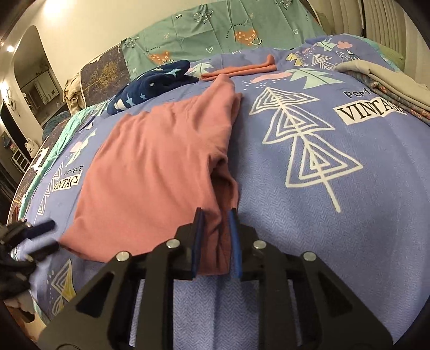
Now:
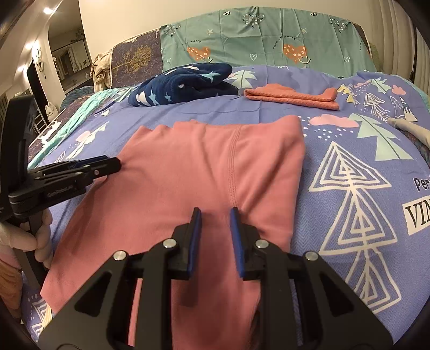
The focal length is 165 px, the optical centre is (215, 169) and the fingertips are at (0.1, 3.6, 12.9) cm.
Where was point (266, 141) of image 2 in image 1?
[212, 95]
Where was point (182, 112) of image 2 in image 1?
[157, 102]
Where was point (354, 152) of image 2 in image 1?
[285, 89]
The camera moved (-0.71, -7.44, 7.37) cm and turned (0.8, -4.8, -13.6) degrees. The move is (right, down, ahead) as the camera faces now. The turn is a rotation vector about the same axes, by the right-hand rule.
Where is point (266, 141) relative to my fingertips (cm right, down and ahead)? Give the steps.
In image 1: (212, 95)
Lens distortion: too large to triangulate
Estimated depth ≈ 15.0 cm
Right of the camera ≈ 4.9 cm
Down from the camera ≈ -2.7 cm
Offset = (right, down, depth) - fingertips = (4.9, -2.7, 15.0) - (0.1, 3.6, 12.9) = (4.8, -6.3, 2.1) cm
Between the fingers? no
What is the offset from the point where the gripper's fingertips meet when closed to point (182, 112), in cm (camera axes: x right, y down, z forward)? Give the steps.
In image 1: (157, 102)
Lens distortion: too large to triangulate
Estimated depth ≈ 29.2 cm
Right of the camera ≈ -6.1 cm
Down from the camera ≈ -10.7 cm
Offset = (right, down, depth) - fingertips = (-6.1, -10.7, 29.2) - (0.1, 3.6, 12.9) = (-6.2, -14.3, 16.3) cm
Between the fingers? no
